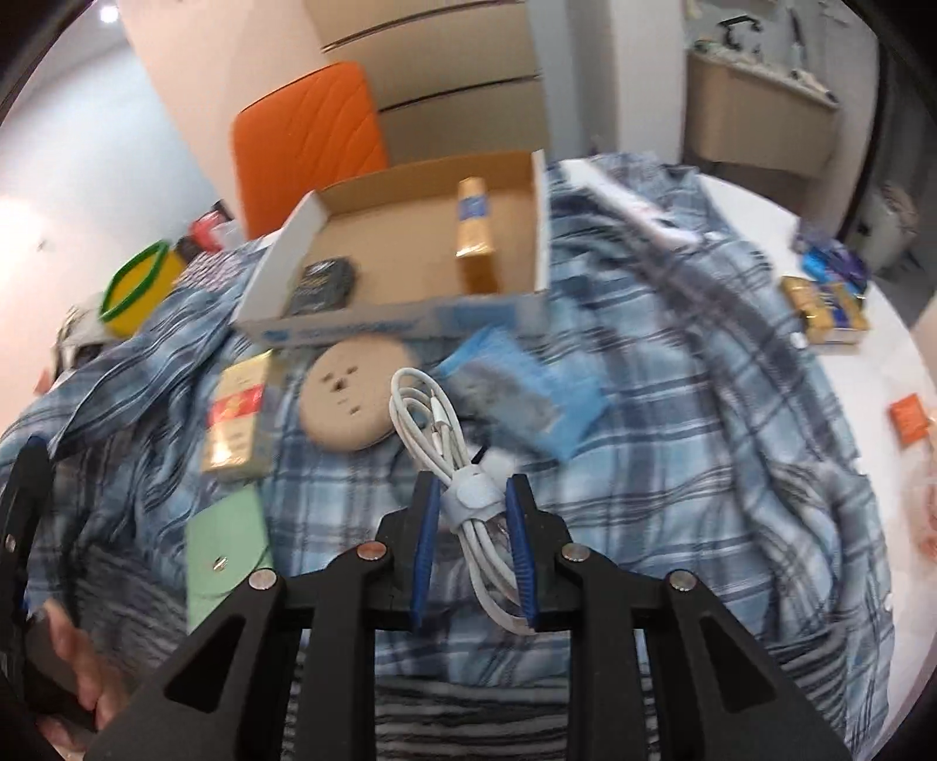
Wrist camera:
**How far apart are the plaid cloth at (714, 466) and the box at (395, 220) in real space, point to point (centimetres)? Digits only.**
32.6

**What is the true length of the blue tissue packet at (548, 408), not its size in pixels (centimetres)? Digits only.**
8.3

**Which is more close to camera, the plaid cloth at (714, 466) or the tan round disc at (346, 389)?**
plaid cloth

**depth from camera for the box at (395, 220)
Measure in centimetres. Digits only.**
31.5

